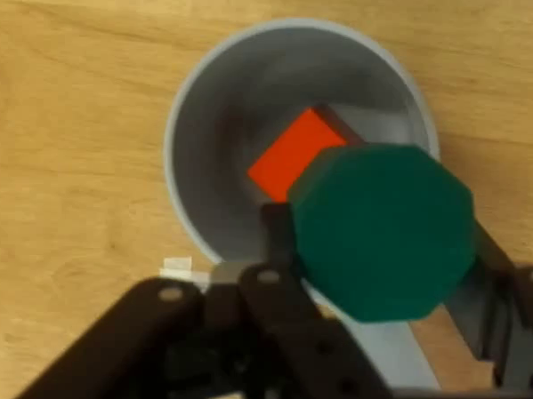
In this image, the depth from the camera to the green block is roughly 15 centimetres.
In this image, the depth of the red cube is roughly 22 centimetres.
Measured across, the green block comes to 4 centimetres.
